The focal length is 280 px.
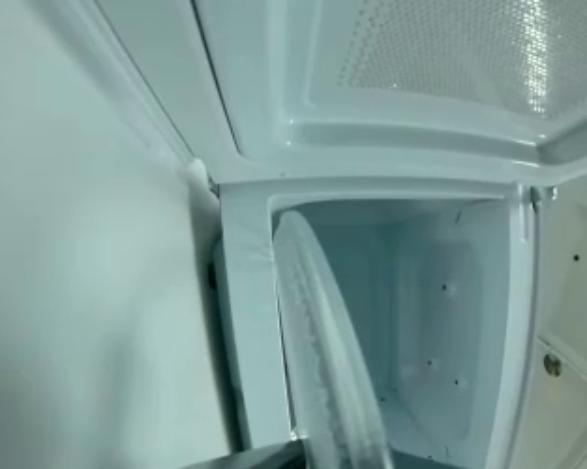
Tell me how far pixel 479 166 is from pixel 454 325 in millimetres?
200

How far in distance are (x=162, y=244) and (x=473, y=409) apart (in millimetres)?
279

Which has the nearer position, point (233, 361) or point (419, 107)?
point (419, 107)

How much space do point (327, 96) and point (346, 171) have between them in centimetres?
5.5

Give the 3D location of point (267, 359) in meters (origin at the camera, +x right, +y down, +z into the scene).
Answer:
(-0.018, 0.077, 0.164)

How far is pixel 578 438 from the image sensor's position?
1.376 meters

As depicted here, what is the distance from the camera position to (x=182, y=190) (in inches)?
6.72

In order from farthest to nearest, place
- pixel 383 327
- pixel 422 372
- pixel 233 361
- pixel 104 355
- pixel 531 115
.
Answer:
1. pixel 383 327
2. pixel 422 372
3. pixel 233 361
4. pixel 531 115
5. pixel 104 355

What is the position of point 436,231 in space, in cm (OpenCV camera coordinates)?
(15.7, -0.8, 29.4)

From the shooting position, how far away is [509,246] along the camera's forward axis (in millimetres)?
177

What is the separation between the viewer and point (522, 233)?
0.581 ft

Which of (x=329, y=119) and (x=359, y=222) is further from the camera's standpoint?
(x=359, y=222)

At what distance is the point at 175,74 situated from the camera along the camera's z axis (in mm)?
80

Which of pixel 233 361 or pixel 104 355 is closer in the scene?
pixel 104 355

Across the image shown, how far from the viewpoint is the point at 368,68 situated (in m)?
0.094

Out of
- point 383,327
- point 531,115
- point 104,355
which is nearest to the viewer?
point 104,355

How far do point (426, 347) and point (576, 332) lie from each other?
3.006m

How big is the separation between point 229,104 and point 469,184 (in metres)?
0.162

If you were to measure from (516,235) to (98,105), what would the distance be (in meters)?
0.251

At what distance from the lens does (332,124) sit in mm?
125

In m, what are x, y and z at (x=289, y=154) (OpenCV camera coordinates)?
(-0.002, -0.037, 0.135)

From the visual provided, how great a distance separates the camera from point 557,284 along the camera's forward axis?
7.110 feet

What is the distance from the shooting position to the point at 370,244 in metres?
0.427
